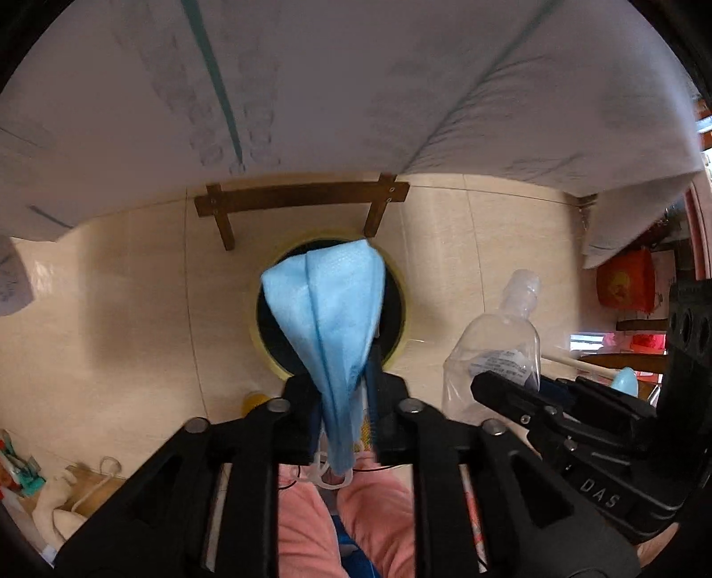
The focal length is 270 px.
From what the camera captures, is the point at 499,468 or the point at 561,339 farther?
the point at 561,339

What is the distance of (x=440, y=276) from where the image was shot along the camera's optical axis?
0.72 m

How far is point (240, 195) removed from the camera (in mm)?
458

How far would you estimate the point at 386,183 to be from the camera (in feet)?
1.65

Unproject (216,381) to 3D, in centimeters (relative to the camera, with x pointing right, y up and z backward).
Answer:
(-34.3, -25.8, -60.5)

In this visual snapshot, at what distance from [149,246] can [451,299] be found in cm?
84.2

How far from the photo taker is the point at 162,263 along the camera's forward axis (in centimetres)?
58.7

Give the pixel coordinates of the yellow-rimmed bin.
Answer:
(396, 351)

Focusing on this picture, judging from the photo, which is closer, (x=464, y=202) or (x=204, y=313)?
(x=204, y=313)

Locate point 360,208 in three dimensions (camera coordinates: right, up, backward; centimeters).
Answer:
(2.6, 18.9, -70.2)

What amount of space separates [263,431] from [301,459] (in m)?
0.01

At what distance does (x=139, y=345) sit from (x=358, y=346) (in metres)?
0.74

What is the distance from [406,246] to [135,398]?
2.887 ft

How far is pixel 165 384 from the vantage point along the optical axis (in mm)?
570

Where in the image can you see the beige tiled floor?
(111,289)

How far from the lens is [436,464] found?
0.178 feet

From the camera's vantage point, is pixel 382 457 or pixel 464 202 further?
pixel 464 202

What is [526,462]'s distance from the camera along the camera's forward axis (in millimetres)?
50

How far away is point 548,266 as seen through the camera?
0.83 m
